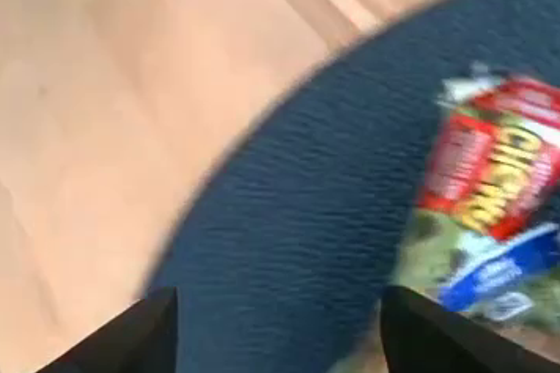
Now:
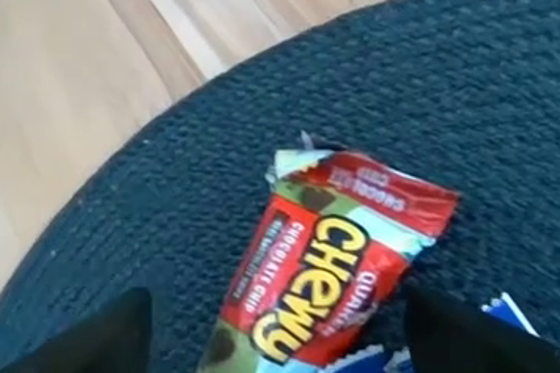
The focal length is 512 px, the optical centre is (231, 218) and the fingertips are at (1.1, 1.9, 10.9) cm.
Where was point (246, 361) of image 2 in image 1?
[450, 234]
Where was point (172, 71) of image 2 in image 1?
[329, 30]
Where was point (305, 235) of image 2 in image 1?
[488, 140]
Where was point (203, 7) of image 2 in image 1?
out of view
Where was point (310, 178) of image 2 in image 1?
[484, 99]
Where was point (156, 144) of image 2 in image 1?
[322, 88]
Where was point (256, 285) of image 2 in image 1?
[451, 179]
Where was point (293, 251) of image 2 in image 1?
[480, 152]
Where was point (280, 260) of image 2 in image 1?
[470, 160]
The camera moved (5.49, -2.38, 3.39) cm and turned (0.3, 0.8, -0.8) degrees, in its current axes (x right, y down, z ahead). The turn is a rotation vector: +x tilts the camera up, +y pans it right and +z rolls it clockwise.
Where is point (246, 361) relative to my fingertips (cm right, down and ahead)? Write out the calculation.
In image 1: (450, 234)
Lens distortion: small
With the camera's turn undone = (450, 234) rotated by (-0.3, -0.8, 0.8) degrees = (441, 240)
Shift in x = 441 - 246 = 195 px
Pixels from centre = 441 - 231 = 210 px
Depth = (focal length · move right - pixels from centre · move ahead) / shift = (512 · 5.49 - 210 · 3.39) / 195 = (2810.88 - 711.9) / 195 = 2098.98 / 195 = 10.8 cm
Right of the camera = (x - centre x) · depth / focal length = (246 - 231) · 10.8 / 512 = 0.3 cm
Down from the camera = (y - centre y) · depth / focal length = (361 - 218) · 10.8 / 512 = 3.0 cm
From the fingertips = (right, down, depth) - fingertips = (0.3, 3.0, 10.8) - (1.1, 1.9, 10.9) = (-0.8, 1.1, -0.1) cm
Would the fingertips close on that exact spot? maybe
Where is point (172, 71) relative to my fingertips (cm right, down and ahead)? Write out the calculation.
In image 1: (329, 30)
Lens distortion: small
With the camera's turn undone = (329, 30) rotated by (-0.3, -0.8, 0.8) degrees = (324, 35)
Shift in x = 324 - 172 = 152 px
Pixels from centre = 324 - 231 = 93 px
Depth = (focal length · move right - pixels from centre · move ahead) / shift = (512 · 5.49 - 93 · 3.39) / 152 = (2810.88 - 315.27) / 152 = 2495.61 / 152 = 16.4 cm
Right of the camera = (x - centre x) · depth / focal length = (172 - 231) · 16.4 / 512 = -1.9 cm
Down from the camera = (y - centre y) · depth / focal length = (71 - 218) · 16.4 / 512 = -4.7 cm
From the fingertips = (right, down, depth) - fingertips = (-1.9, -4.7, 16.4) - (1.1, 1.9, 10.9) = (-3.0, -6.6, 5.5) cm
Would the fingertips close on that exact spot? no
